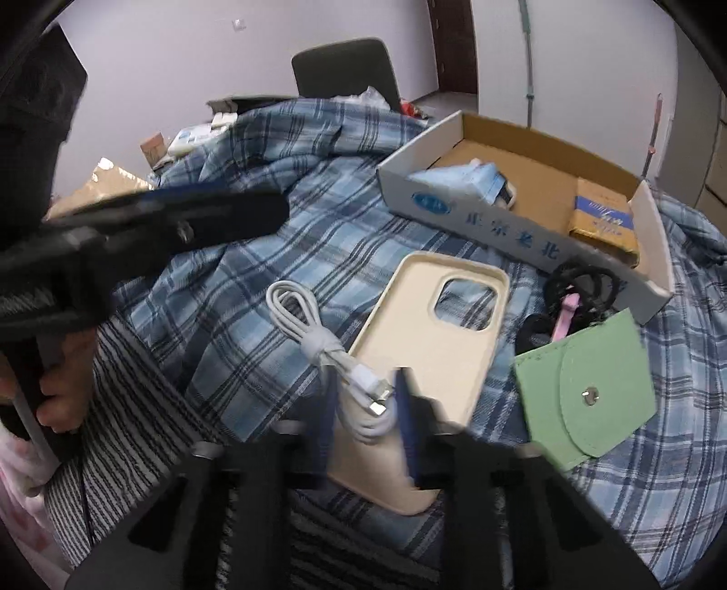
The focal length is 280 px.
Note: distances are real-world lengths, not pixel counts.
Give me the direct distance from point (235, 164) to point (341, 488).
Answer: Roughly 35.1 cm.
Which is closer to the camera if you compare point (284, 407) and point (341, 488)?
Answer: Point (341, 488).
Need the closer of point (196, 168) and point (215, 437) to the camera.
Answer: Point (215, 437).
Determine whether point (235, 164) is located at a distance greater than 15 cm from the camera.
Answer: Yes.
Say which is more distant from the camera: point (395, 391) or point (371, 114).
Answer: Point (371, 114).
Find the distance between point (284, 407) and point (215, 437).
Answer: Roughly 4.5 cm.
